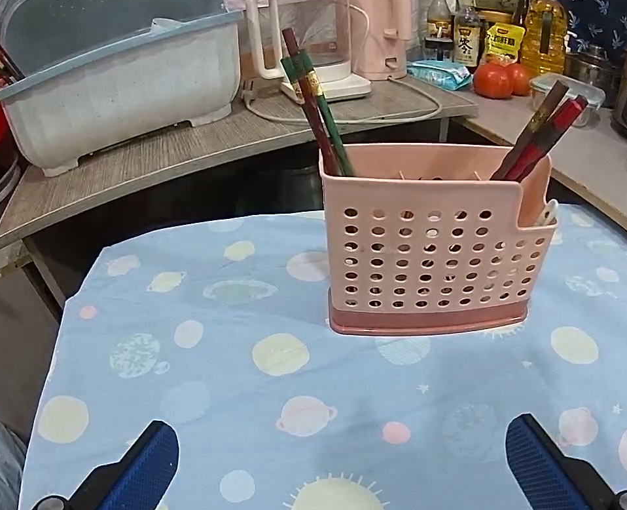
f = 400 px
distance from camera to the spot at column 482, row 385, in m? Digits only.
0.281

Quick one: depth of the spot at column 236, row 76, in m? Digits only.
0.597

In the actual world, the spot at column 425, row 57 is how far from the spot at column 482, row 385, in m? Digits only.
0.876

Order the spot at column 169, row 459 and the spot at column 400, row 378 by distance to the camera: which is closest?
spot at column 169, row 459

Answer this for the image: the spot at column 425, row 57 closer to the camera than the spot at column 474, row 243?
no

Tell me how far into the scene the spot at column 616, row 428 sits, measured from the camera. [m] Digits only.
0.227

